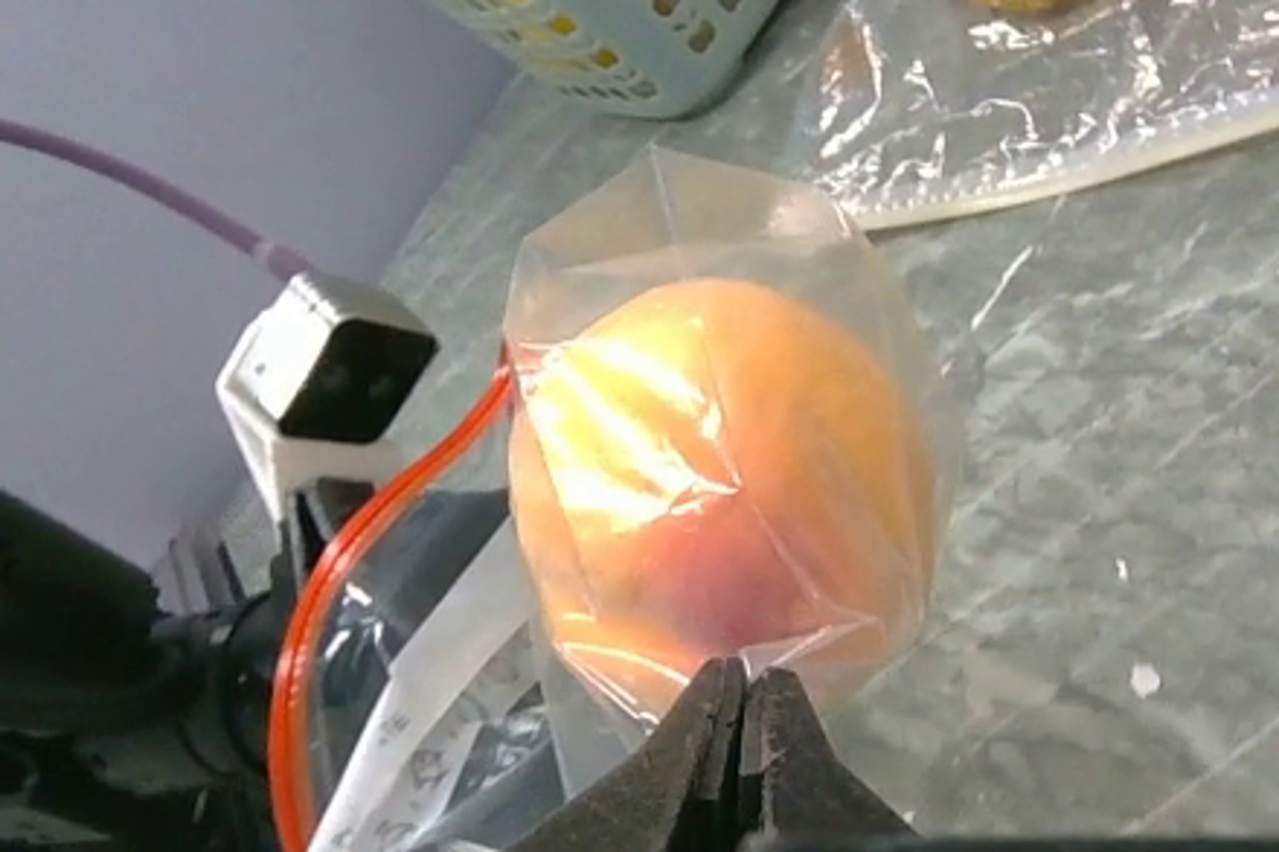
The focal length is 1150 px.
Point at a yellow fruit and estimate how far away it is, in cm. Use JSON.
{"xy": [719, 460], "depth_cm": 16.7}
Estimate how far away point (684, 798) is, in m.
0.095
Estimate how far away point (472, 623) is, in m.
0.267
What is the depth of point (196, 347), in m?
0.725
